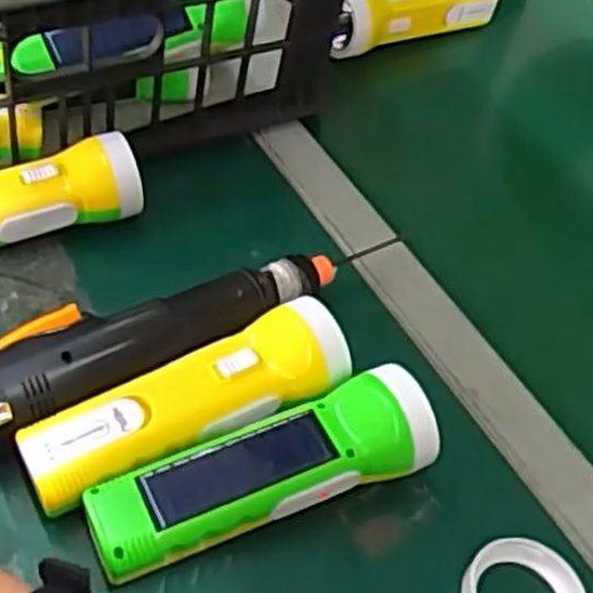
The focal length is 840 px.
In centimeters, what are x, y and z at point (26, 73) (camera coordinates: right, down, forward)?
(-16.3, -13.5, 48.8)

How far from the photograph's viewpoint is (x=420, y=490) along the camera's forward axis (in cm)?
44.2

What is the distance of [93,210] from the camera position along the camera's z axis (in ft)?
1.622

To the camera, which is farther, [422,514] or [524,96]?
[524,96]

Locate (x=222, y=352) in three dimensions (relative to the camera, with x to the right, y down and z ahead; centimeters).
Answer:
(-3.9, 2.9, 42.9)

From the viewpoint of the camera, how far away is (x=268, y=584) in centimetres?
39.9

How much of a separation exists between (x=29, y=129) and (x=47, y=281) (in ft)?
0.335

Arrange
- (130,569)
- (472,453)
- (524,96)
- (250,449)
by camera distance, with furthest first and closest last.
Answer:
1. (524,96)
2. (472,453)
3. (250,449)
4. (130,569)

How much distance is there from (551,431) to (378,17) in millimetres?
384

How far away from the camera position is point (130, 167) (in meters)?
0.509

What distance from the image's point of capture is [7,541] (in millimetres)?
387

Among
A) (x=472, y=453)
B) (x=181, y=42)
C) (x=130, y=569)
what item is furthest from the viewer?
(x=181, y=42)

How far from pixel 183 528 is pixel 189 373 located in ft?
0.261

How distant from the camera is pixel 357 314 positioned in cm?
52.7

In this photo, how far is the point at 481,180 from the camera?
3.785 ft

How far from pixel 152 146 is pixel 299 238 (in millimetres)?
123

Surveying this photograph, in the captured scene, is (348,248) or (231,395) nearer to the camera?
(231,395)

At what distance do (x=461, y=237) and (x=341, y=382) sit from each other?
83.7 centimetres

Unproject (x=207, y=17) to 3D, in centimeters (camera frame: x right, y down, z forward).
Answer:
(-5.8, -18.0, 53.1)

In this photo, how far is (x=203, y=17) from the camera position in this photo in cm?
53.3

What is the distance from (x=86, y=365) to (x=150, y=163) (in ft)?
0.639

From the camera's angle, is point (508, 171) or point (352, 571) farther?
point (508, 171)

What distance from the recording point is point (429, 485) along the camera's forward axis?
1.467 ft
